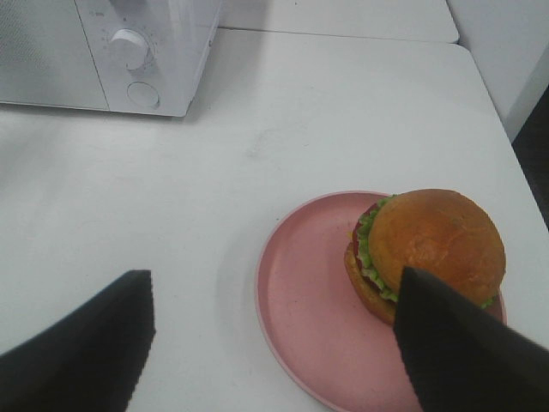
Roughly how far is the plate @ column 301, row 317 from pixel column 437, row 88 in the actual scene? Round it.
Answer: approx 41 centimeters
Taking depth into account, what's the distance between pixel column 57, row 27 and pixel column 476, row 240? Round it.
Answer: roughly 44 centimeters
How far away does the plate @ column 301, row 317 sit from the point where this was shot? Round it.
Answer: Close to 37 centimeters.
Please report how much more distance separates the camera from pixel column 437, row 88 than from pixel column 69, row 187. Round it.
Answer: Something like 14 centimeters.
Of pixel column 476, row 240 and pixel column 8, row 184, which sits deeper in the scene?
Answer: My answer is pixel column 8, row 184.
